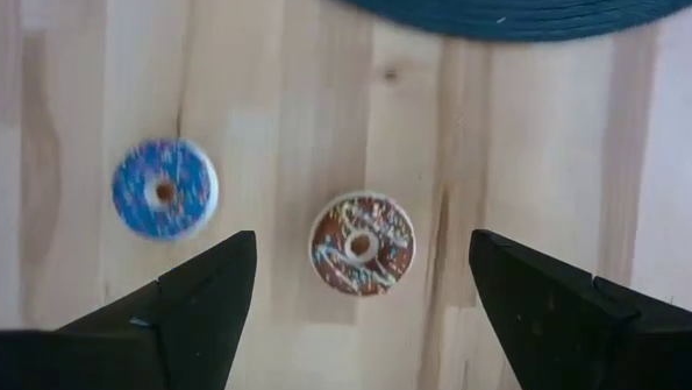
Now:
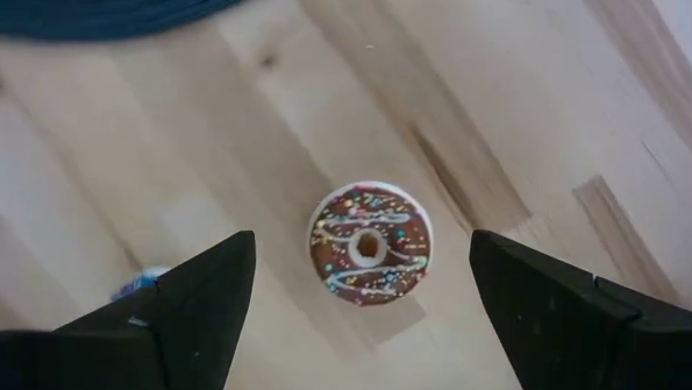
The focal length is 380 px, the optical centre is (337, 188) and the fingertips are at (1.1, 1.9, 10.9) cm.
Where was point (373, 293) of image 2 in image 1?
[343, 280]
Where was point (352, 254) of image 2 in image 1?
[347, 243]
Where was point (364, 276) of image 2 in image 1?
[344, 263]
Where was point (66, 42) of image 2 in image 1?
out of view
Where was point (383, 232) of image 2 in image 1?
[381, 243]
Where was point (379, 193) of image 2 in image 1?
[399, 216]
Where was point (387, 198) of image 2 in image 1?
[402, 223]
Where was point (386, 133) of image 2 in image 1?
[427, 181]
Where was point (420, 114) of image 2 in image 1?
[457, 184]
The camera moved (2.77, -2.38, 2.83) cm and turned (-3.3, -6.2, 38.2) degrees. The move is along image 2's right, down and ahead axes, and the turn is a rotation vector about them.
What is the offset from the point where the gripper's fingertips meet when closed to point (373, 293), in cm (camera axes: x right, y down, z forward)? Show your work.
In image 1: (343, 280)
Lens distortion: small
Without the rotation = (343, 280) rotated by (3.3, 6.2, -38.2) degrees = (430, 223)
Shift in y = 223 - 293 = -70 px
Pixels from centre = 223 - 188 = 35 px
Depth = (focal length × move down - pixels from centre × move ahead) / shift = (380 × (-2.38) - 35 × 2.83) / (-70) = (-904.4 - 99.05) / (-70) = -1003.45 / (-70) = 14.3 cm
Right of the camera = (x - centre x) × depth / focal length = (373 - 337) × 14.3 / 380 = 1.4 cm
Down from the camera = (y - centre y) × depth / focal length = (293 - 188) × 14.3 / 380 = 4.0 cm
Offset = (right, down, depth) - fingertips = (1.4, 4.0, 14.3) - (1.1, 1.9, 10.9) = (0.3, 2.1, 3.4) cm
Is that point where the fingertips would close? no
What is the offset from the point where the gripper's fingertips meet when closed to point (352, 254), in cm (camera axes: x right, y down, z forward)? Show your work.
In image 1: (347, 243)
Lens distortion: small
Without the rotation = (347, 243) rotated by (3.3, 6.2, -38.2) degrees = (410, 192)
Shift in y = 192 - 254 = -62 px
Pixels from centre = 192 - 188 = 4 px
Depth = (focal length × move down - pixels from centre × move ahead) / shift = (380 × (-2.38) - 4 × 2.83) / (-62) = (-904.4 - 11.32) / (-62) = -915.72 / (-62) = 14.8 cm
Right of the camera = (x - centre x) × depth / focal length = (352 - 337) × 14.8 / 380 = 0.6 cm
Down from the camera = (y - centre y) × depth / focal length = (254 - 188) × 14.8 / 380 = 2.6 cm
Offset = (right, down, depth) - fingertips = (0.6, 2.6, 14.8) - (1.1, 1.9, 10.9) = (-0.5, 0.7, 3.9) cm
Is that point where the fingertips would close? no
